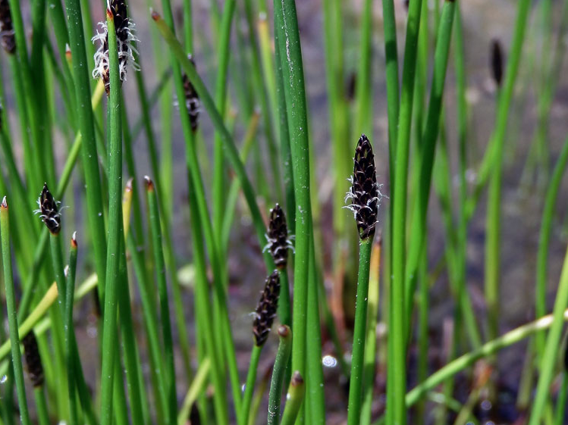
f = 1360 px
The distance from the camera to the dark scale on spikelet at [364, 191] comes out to 19 centimetres.
